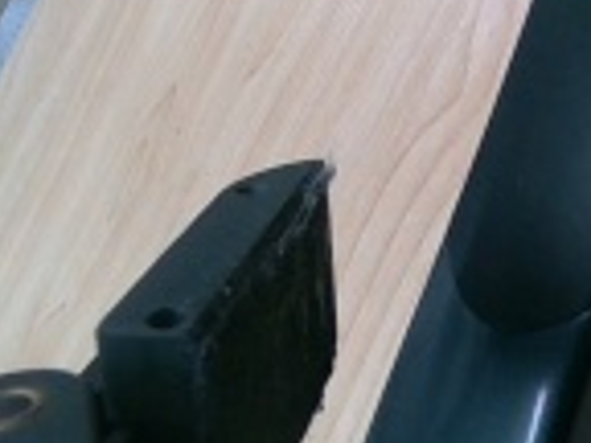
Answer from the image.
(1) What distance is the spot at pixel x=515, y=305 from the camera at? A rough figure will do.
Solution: 4 inches.
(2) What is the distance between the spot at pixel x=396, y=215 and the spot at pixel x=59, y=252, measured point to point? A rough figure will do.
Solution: 8 inches.
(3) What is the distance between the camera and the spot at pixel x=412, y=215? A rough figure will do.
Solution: 10 inches.
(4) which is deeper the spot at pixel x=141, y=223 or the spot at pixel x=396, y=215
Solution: The spot at pixel x=141, y=223.
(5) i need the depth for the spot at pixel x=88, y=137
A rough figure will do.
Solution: 17 inches.
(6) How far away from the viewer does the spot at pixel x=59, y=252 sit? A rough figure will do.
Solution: 16 inches.
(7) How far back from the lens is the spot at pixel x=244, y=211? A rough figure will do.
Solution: 4 inches.
